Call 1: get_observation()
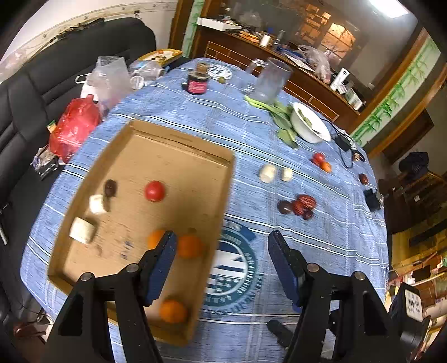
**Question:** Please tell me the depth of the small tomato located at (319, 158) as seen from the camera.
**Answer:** About 40.7 cm.

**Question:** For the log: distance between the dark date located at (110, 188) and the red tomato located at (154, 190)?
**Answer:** About 7.3 cm.

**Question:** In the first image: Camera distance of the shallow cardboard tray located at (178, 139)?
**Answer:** About 28.7 cm.

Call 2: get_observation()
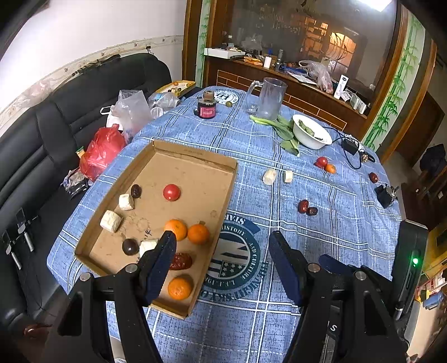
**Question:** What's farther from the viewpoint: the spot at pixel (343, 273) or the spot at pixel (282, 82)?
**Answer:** The spot at pixel (282, 82).

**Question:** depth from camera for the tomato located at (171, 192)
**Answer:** About 29.3 cm.

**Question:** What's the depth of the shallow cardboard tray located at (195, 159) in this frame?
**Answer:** About 37.6 cm.

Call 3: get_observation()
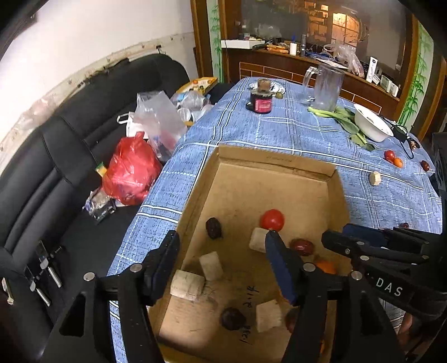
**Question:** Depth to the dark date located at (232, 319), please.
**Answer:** About 13.5 cm.

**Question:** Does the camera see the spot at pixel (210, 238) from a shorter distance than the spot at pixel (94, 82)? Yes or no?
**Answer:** Yes.

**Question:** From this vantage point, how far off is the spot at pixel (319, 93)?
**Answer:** About 37.5 cm.

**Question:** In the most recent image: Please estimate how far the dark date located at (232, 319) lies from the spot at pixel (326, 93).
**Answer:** About 53.0 cm.

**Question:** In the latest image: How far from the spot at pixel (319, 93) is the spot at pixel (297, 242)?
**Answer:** About 42.0 cm.

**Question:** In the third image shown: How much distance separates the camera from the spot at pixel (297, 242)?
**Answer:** About 19.0 cm.

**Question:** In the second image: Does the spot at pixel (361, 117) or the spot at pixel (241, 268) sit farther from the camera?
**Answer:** The spot at pixel (361, 117).

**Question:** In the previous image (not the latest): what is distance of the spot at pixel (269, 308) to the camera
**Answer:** About 21.1 cm.

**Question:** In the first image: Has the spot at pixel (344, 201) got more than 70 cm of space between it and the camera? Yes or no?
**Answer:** No.

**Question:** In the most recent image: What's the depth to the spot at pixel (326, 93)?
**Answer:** About 35.8 cm.

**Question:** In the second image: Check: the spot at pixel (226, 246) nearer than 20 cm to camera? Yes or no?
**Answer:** No.

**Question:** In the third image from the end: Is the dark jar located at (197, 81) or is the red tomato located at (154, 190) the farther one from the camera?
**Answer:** The dark jar.

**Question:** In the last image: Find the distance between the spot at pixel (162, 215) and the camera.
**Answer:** About 23.1 cm.

